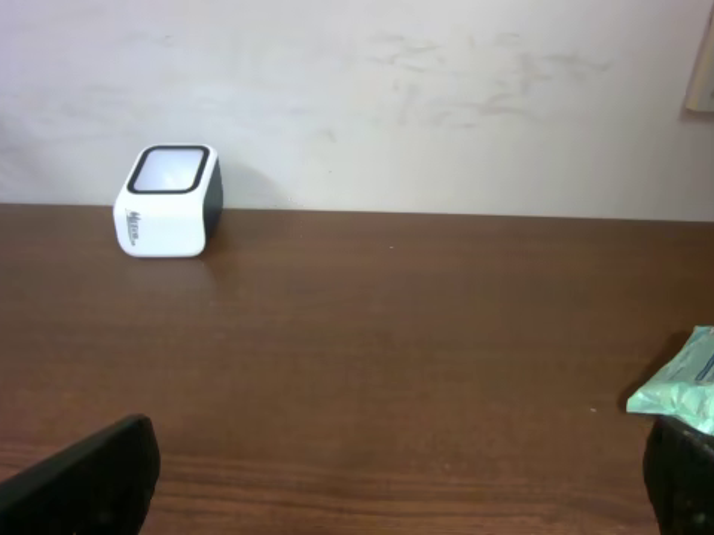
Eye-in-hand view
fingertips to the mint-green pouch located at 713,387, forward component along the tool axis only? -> Roughly 17.3 centimetres
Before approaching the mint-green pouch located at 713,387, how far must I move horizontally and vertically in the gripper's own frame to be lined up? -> Right by 20.0 centimetres and down by 12.4 centimetres
